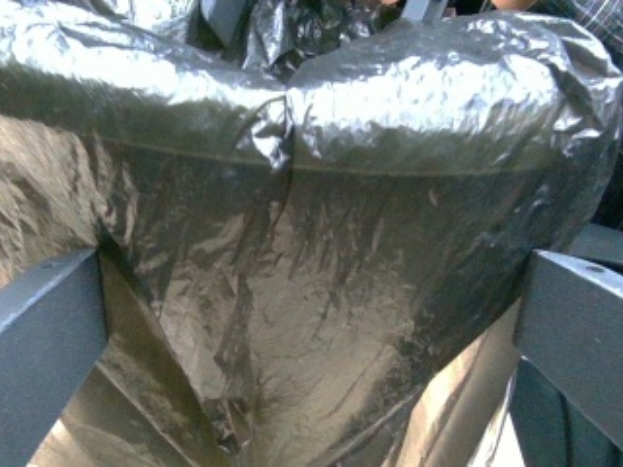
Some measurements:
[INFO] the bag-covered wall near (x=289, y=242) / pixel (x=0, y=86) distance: 57 mm.
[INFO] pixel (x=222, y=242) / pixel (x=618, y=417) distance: 76 mm.
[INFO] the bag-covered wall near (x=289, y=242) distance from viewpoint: 80 mm.
